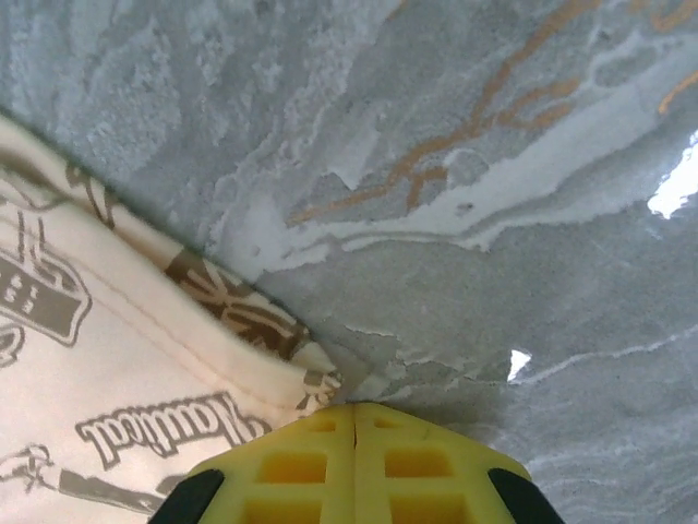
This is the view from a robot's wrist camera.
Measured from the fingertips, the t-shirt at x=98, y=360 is 6.1 centimeters away.
